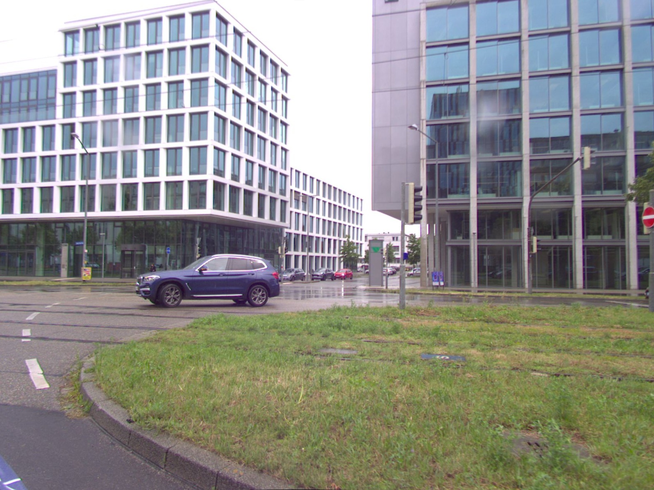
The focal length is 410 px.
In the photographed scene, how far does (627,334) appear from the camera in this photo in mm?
8512

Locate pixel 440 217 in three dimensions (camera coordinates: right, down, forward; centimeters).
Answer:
(1132, -274, 4163)

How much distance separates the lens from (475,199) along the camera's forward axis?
35500 mm

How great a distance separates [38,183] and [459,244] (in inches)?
1779

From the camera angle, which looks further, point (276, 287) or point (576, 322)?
point (276, 287)

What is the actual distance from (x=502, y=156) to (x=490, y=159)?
3.23 ft

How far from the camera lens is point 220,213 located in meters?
41.3

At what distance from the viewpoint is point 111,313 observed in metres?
10.9

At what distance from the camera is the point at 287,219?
5454 centimetres

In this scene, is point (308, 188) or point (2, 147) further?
point (308, 188)

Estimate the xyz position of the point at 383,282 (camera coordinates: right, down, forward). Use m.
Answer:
(5.02, 3.24, 36.86)

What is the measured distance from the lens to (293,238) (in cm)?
6525

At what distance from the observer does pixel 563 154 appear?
3469cm

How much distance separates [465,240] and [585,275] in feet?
30.5

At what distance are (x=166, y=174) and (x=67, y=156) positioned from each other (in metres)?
12.3

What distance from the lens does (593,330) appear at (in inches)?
359

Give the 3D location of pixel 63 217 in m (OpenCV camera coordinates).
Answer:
(-28.93, -2.95, 42.95)

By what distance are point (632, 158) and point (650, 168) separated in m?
11.5

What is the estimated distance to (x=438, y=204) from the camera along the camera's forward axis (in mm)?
36137

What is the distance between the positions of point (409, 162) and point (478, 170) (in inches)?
232

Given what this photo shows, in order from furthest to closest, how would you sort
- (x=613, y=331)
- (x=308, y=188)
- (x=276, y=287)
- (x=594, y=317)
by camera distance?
(x=308, y=188) → (x=276, y=287) → (x=594, y=317) → (x=613, y=331)

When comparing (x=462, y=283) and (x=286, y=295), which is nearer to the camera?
(x=286, y=295)

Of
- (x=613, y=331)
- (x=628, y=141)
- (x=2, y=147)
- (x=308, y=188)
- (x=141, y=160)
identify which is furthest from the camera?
(x=308, y=188)
